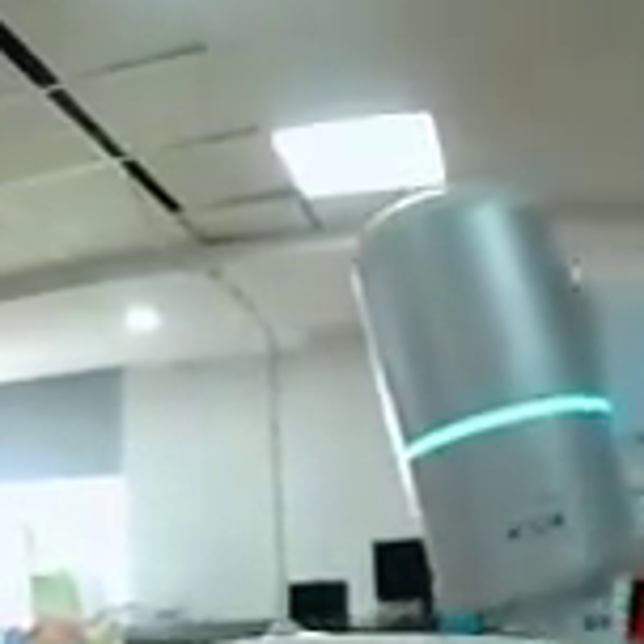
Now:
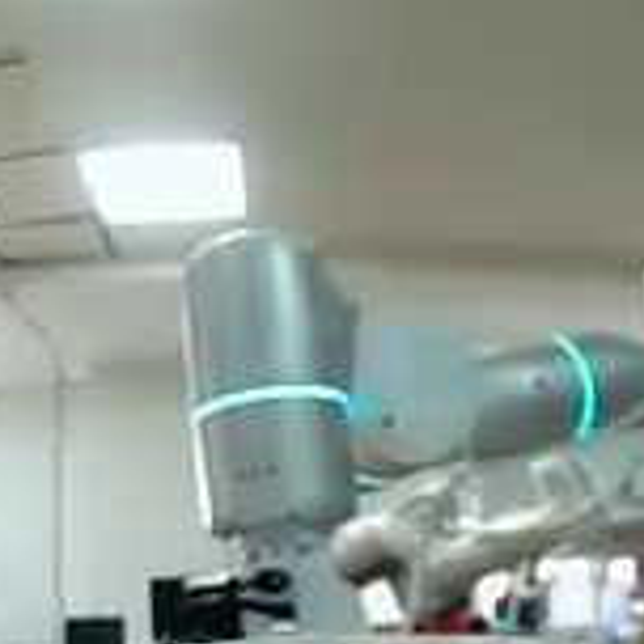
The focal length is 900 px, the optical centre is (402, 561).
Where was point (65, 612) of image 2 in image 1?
[288, 577]
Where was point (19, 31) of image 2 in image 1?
[194, 21]
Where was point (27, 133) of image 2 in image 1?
[217, 116]
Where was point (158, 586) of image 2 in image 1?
[382, 549]
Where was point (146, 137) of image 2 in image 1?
[337, 113]
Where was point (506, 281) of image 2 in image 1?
out of view
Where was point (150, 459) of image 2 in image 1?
[367, 424]
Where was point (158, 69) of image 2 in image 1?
[341, 46]
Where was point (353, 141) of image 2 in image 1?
[544, 103]
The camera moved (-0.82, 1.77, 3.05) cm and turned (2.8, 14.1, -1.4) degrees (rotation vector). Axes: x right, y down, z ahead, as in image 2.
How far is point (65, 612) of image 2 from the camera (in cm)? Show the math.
In image 1: (288, 577)
Lens distortion: too large to triangulate
Depth ≈ 468.9 cm
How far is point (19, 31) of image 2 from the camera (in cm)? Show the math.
In image 1: (194, 21)
Lens distortion: too large to triangulate
Depth ≈ 208.6 cm
